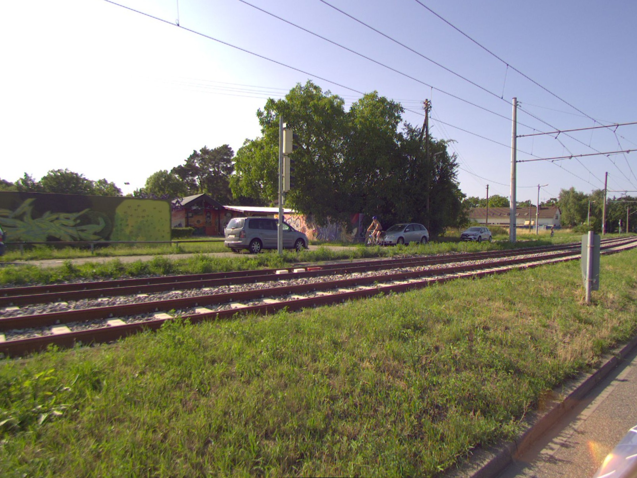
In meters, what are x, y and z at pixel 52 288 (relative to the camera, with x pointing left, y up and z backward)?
(5.33, -0.96, -8.05)

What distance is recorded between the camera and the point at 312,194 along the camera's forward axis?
3119 cm

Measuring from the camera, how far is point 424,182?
31.8m

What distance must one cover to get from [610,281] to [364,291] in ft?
19.5

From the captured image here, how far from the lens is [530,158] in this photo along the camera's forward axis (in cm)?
2676

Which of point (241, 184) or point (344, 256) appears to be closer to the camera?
point (344, 256)

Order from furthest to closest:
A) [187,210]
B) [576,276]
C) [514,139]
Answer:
[187,210] → [514,139] → [576,276]

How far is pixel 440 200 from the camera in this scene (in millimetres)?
33876

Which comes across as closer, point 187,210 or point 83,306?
point 83,306

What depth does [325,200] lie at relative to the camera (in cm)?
3441

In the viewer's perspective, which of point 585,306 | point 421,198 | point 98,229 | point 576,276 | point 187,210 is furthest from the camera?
point 187,210

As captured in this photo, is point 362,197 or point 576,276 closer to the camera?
point 576,276

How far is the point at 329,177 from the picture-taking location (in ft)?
105

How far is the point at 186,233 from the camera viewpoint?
39.8 m

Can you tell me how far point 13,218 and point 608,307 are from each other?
24997 millimetres

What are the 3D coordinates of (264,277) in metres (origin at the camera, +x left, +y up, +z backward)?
(1.29, -0.88, -9.52)

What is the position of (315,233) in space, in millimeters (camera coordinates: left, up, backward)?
(300, 494, -37418)

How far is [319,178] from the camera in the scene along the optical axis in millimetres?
30714

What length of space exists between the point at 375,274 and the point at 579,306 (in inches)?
207

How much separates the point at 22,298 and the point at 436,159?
3295cm

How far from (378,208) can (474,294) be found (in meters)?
28.7

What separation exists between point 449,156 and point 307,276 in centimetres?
2726

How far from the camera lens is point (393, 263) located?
15005mm
